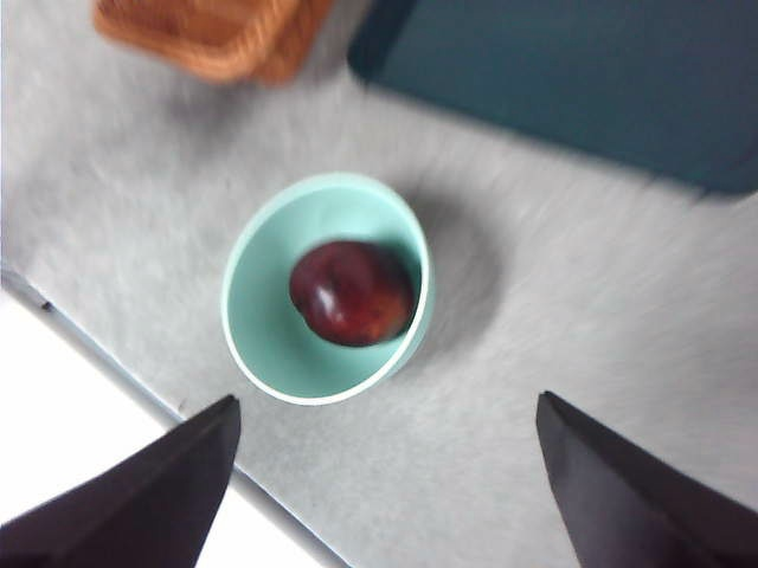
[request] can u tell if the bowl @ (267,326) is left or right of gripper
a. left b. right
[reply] a. left
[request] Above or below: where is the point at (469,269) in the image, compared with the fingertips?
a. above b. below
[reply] a. above
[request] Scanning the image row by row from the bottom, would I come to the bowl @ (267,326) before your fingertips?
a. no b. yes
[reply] a. no
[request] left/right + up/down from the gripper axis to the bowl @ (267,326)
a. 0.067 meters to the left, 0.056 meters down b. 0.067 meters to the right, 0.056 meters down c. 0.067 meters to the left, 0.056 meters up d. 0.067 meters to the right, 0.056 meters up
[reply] a. 0.067 meters to the left, 0.056 meters down
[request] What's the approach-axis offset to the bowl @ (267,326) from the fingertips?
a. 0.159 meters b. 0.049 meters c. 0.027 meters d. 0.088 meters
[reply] a. 0.159 meters
